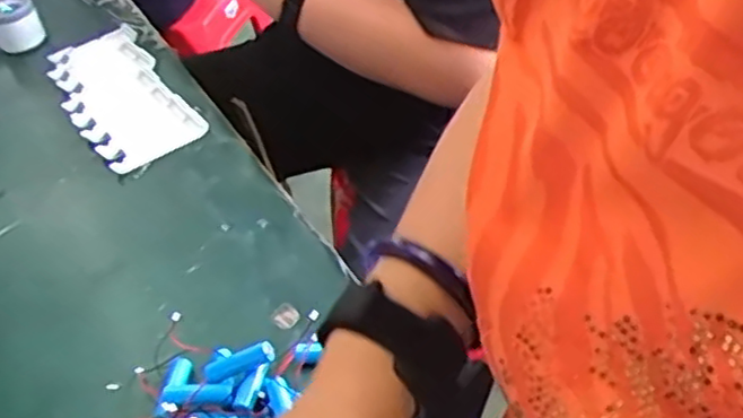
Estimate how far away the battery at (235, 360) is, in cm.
51.0
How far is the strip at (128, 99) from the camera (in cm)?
82.3
